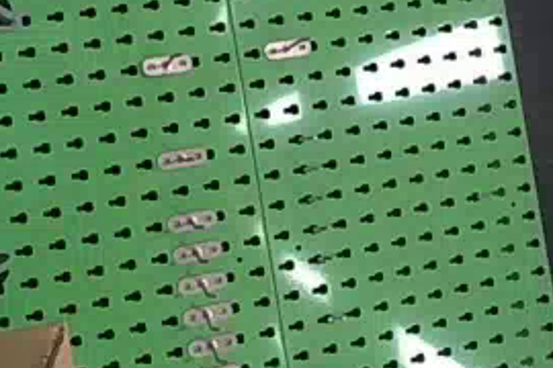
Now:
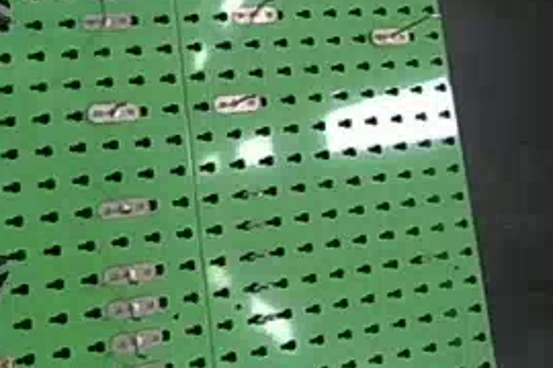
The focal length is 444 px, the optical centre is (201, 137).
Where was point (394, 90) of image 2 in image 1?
[447, 27]
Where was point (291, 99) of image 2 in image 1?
[342, 41]
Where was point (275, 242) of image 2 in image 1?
[331, 184]
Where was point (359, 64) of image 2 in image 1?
[410, 1]
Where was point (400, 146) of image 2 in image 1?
[454, 84]
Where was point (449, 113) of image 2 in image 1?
[505, 48]
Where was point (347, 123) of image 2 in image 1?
[399, 63]
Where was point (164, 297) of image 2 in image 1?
[226, 241]
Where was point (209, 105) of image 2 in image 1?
[260, 52]
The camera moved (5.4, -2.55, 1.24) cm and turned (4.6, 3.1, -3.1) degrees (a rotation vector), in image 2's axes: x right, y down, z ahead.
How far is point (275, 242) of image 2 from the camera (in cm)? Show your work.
In image 1: (331, 184)
Lens distortion: small
With the camera's turn undone = (331, 184) rotated by (-4.6, -3.1, 3.1) degrees = (303, 226)
Shift in x = 303 - 275 = 28 px
Pixels from centre = 303 - 201 = 102 px
Depth = (focal length × move right - pixels from centre × move ahead) / shift = (444 × 5.4 - 102 × 1.24) / 28 = (2397.6 - 126.48) / 28 = 2271.12 / 28 = 81.1 cm
